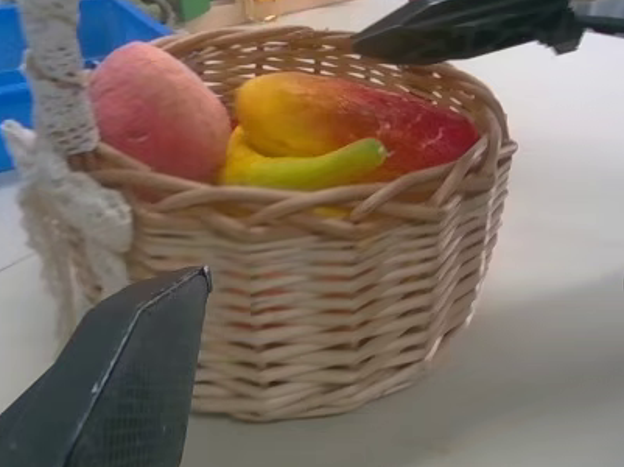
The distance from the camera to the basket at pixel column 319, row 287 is twenty centimetres.
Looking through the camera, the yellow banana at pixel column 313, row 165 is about twenty-four centimetres away.
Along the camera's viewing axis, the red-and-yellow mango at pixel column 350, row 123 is twenty-five centimetres out.
